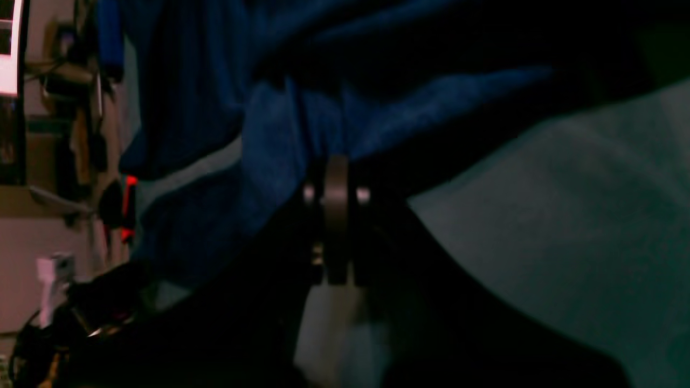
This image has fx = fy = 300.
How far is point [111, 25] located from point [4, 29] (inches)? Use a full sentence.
Taking depth into account, point [111, 25] and point [4, 29] are 14.0 in apart.
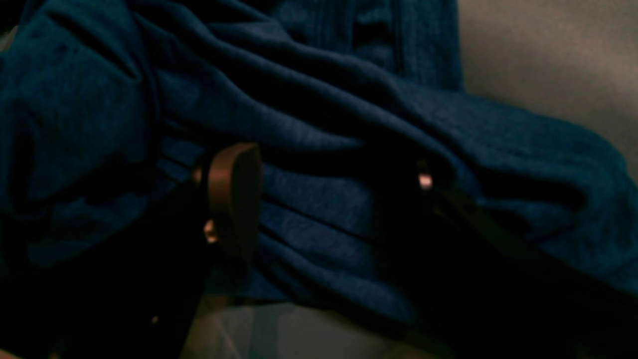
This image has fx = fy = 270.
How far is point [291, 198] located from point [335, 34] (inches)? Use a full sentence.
Taking depth into account, point [291, 198] and point [335, 34] are 3.1 in apart.
